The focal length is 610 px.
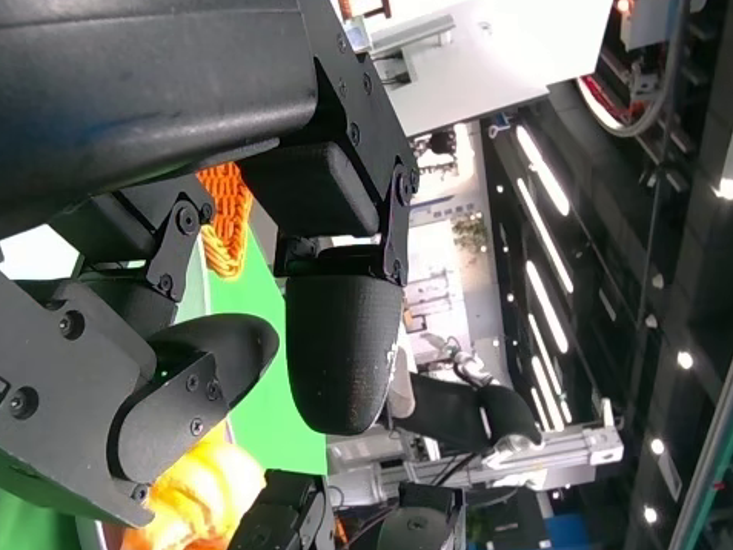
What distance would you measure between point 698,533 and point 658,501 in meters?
0.492

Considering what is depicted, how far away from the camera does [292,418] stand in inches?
28.61

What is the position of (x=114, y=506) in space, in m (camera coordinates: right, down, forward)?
(-0.038, 0.035, 0.087)

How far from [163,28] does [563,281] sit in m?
6.048

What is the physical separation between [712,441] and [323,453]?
4.495m

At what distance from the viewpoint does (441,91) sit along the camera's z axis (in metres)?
1.416

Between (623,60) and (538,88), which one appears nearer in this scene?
(538,88)

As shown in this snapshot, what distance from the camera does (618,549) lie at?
5683mm

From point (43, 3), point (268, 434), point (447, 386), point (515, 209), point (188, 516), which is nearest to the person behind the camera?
point (43, 3)

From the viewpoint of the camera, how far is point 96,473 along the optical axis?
0.273ft

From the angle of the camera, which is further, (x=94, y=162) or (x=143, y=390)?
(x=143, y=390)

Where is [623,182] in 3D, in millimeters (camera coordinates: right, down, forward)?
(2106, -764, 5084)

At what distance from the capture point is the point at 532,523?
3043mm

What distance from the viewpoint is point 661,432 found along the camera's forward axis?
5215 mm

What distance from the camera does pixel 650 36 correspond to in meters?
4.068

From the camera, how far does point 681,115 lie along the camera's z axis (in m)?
4.281

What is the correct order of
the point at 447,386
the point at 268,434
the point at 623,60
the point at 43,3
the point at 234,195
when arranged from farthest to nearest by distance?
the point at 623,60
the point at 447,386
the point at 268,434
the point at 234,195
the point at 43,3

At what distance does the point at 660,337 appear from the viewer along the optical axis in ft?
16.729

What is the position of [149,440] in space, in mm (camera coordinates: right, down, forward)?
(-35, 27, 95)

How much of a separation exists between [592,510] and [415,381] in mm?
4424

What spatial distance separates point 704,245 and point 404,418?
115.74 inches

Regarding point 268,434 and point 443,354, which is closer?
point 268,434

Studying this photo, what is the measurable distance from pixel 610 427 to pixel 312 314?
2.660 metres
